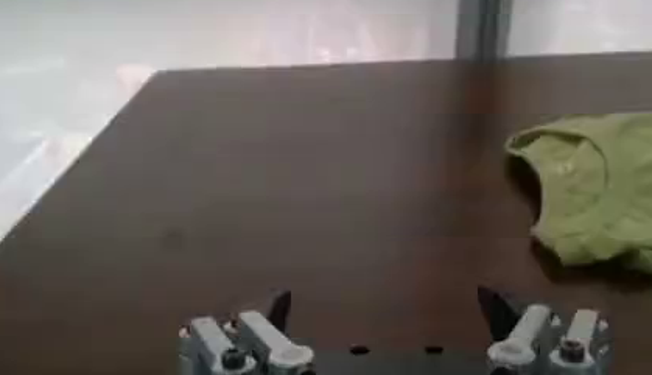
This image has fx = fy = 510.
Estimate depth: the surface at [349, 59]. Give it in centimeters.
94.0 centimeters.
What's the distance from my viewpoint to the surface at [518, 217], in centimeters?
40.3 centimeters.
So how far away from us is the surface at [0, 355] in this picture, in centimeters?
33.1 centimeters.
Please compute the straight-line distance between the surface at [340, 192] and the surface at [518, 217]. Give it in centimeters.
15.4 centimeters.
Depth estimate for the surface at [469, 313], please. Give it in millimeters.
321 millimeters.
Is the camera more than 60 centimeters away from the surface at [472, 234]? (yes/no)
No.
